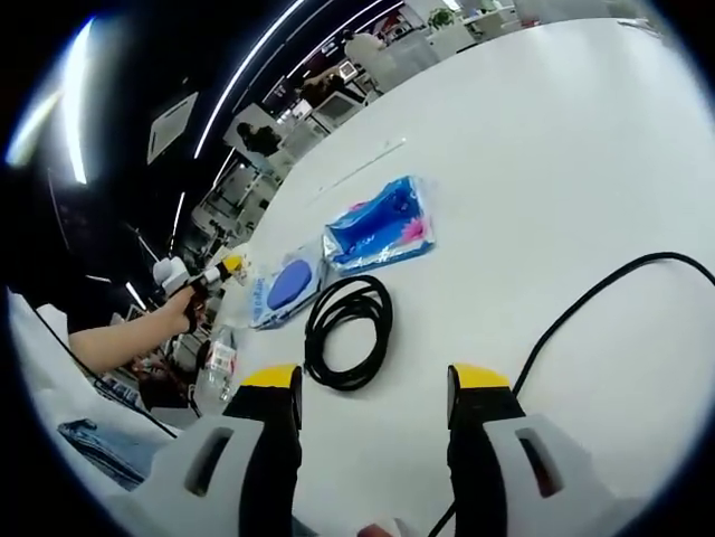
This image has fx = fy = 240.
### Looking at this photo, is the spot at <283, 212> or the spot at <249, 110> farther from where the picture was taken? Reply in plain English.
When the spot at <283, 212> and the spot at <249, 110> are compared by camera distance, the farther is the spot at <249, 110>.

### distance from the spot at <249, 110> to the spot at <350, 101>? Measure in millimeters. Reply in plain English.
Measured in 3D, the distance from the spot at <249, 110> to the spot at <350, 101> is 3322 mm.

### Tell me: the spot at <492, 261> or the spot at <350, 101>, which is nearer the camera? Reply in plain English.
Comparing the spot at <492, 261> with the spot at <350, 101>, the nearer to the camera is the spot at <492, 261>.

